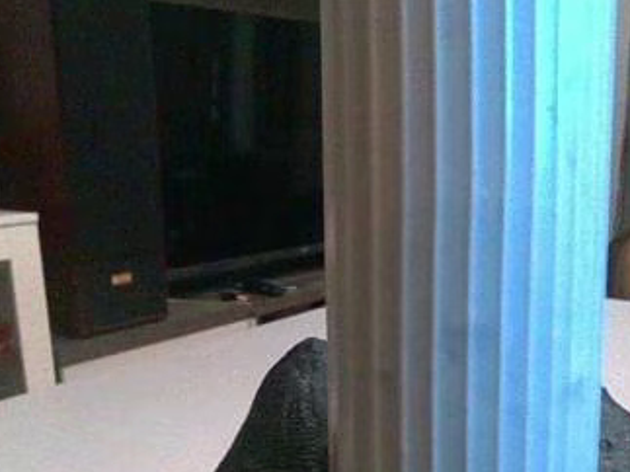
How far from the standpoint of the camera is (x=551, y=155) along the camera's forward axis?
5.9 cm

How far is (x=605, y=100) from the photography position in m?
0.062

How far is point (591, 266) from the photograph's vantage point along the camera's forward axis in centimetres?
6.1

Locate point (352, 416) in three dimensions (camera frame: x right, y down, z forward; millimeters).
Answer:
(3, 14, 61)

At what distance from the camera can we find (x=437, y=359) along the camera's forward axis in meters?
0.058

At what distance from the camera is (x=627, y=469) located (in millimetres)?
65

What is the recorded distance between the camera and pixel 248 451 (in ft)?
0.229

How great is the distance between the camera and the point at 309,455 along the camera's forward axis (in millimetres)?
68

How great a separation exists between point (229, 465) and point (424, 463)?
0.021m

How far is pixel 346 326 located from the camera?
0.203 feet

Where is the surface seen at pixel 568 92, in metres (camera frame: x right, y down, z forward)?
(0.019, -0.011, 0.059)

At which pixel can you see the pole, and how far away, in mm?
[472, 324], 57 mm
